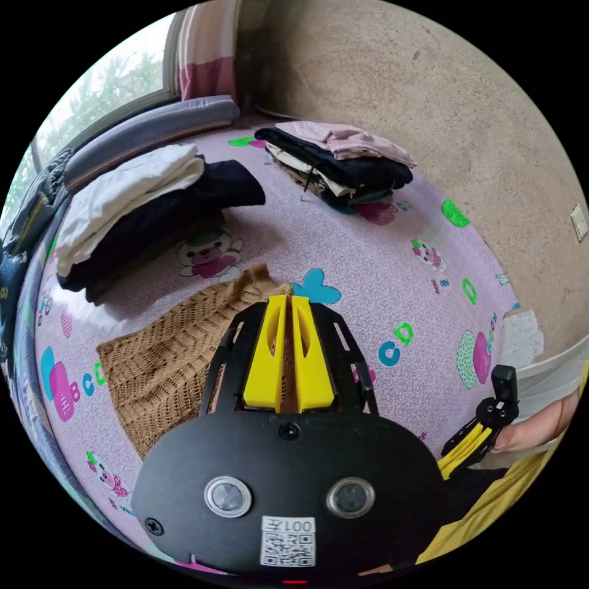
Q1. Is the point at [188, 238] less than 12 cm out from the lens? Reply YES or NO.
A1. NO.

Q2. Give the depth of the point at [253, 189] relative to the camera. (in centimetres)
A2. The depth is 26.8 cm.

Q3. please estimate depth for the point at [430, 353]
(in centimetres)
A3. Roughly 28.9 cm from the viewpoint.

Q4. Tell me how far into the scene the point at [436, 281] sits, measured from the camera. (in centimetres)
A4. 38.0 cm or so.

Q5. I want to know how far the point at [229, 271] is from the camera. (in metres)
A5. It's roughly 0.292 m from the lens.

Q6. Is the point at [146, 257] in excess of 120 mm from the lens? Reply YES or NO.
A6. YES.

